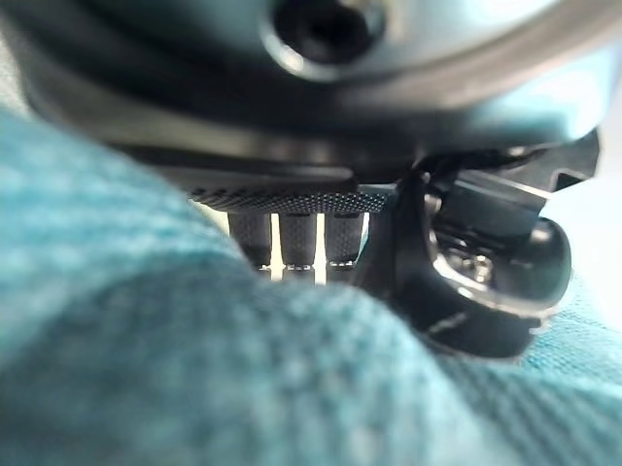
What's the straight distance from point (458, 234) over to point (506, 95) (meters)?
0.031
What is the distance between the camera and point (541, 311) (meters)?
0.062
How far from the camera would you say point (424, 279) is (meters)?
0.069
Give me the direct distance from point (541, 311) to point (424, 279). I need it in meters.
0.024
